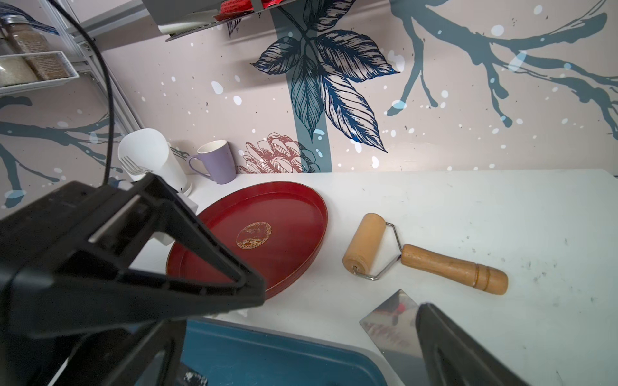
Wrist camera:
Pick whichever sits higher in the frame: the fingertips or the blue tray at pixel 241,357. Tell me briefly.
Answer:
In the frame, the fingertips appear higher than the blue tray at pixel 241,357.
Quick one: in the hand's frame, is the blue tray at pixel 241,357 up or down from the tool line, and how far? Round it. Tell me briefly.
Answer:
Move 19 cm down.
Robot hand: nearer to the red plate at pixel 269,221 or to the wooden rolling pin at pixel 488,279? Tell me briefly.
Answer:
That would be the wooden rolling pin.
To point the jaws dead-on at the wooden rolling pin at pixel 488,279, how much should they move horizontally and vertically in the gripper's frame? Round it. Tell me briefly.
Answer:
Go 21 cm to the right and 11 cm down.
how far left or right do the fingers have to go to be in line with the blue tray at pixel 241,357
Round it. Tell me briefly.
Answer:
Something like 8 cm to the left.
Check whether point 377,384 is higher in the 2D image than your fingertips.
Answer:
No.
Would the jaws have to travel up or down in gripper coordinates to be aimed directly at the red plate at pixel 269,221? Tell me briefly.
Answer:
You'd move down.
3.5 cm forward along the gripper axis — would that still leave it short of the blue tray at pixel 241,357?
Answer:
yes
